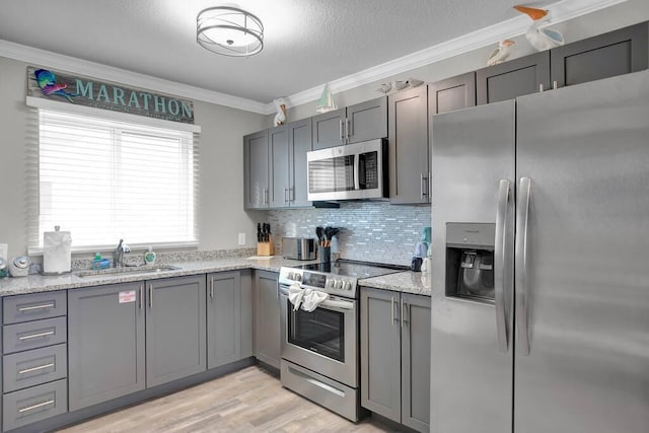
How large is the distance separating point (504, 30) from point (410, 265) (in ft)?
5.56

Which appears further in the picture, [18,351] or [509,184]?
[18,351]

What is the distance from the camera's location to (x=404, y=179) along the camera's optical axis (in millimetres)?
2611

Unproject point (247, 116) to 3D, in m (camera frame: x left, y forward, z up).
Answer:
(0.81, 4.07, 1.06)

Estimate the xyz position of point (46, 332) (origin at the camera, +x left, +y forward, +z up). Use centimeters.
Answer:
(169, 233, -70)

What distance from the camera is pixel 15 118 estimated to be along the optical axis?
271cm

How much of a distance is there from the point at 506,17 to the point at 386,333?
6.73 feet

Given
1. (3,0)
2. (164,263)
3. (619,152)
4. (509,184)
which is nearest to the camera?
(619,152)

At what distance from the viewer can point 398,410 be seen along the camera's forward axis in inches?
89.2

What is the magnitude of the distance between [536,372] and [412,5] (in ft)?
6.49

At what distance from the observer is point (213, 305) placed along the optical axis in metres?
3.11

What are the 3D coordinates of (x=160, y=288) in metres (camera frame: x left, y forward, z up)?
(1.20, 2.81, -0.53)

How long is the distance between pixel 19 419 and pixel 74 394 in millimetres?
278

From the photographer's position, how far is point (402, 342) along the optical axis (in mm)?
2230

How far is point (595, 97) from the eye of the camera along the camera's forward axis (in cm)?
140

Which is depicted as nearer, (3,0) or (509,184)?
(509,184)

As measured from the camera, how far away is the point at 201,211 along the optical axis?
3686mm

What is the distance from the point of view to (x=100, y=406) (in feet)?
8.50

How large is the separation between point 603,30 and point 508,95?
614 millimetres

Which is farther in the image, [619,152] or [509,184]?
[509,184]

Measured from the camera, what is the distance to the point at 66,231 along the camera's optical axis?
2.80 meters

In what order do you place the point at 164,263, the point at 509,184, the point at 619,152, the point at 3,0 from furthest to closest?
the point at 164,263 → the point at 3,0 → the point at 509,184 → the point at 619,152

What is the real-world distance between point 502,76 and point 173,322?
276 cm
